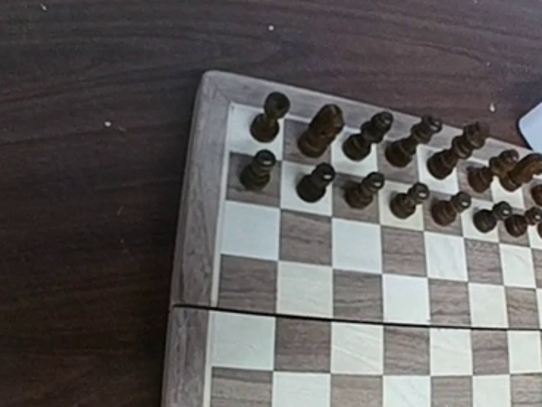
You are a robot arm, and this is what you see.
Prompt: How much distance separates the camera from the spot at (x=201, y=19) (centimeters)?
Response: 33.9

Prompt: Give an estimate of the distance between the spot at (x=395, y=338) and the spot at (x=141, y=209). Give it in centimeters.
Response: 15.9

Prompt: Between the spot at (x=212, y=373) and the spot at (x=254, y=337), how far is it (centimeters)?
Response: 2.8

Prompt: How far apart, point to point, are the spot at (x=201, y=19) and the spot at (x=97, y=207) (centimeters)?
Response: 16.0

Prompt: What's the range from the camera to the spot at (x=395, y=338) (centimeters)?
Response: 25.9

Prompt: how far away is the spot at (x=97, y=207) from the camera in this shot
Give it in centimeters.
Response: 26.7

